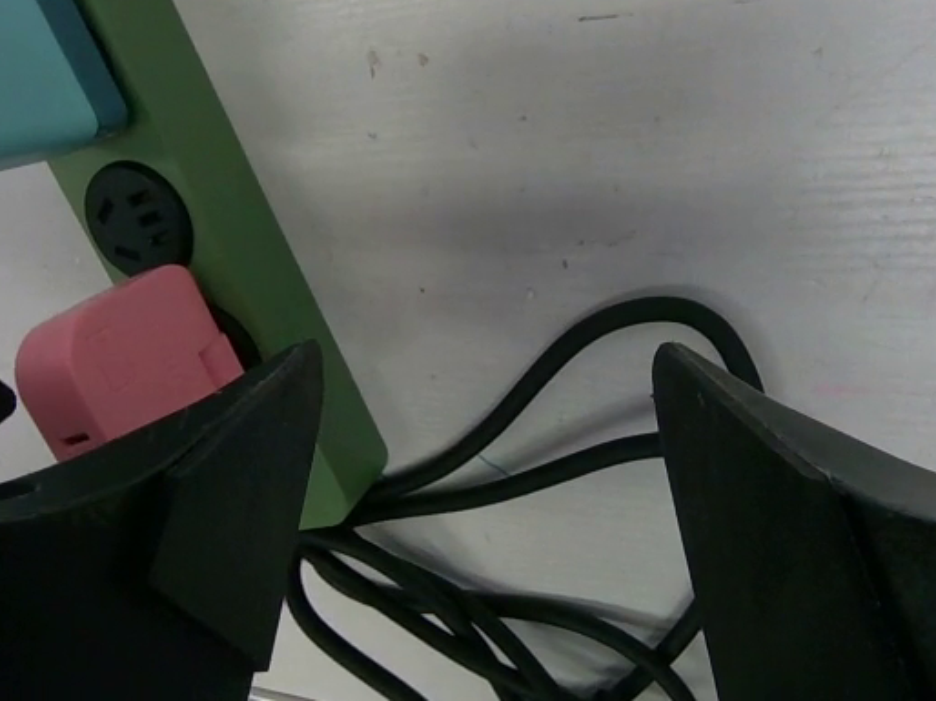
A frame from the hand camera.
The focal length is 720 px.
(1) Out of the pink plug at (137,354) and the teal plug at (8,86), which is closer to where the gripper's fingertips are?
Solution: The pink plug.
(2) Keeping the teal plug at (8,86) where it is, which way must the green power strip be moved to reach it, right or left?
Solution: Left.
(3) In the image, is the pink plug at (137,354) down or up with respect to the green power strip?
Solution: Down.
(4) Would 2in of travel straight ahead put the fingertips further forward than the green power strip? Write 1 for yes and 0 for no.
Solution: 0
